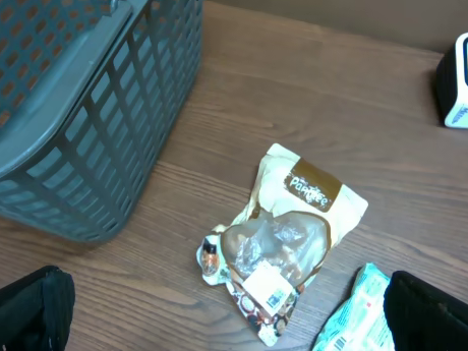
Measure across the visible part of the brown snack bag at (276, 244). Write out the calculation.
Physical size: about 12.2 cm
Edges: (236, 216), (316, 272)
Size in the image = sqrt((316 - 236)^2 + (272 - 216)^2) = 98 px
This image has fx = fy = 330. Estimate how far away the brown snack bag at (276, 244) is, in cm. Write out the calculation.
Distance = focal length * physical size / size in the image = 330 * 12.2 / 98 = 41.1 cm
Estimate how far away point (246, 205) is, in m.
0.457
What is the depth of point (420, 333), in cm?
8.0
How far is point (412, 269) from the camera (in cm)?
41.4
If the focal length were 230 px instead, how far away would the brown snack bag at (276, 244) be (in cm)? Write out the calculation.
Distance = focal length * physical size / size in the image = 230 * 12.2 / 98 = 28.6 cm
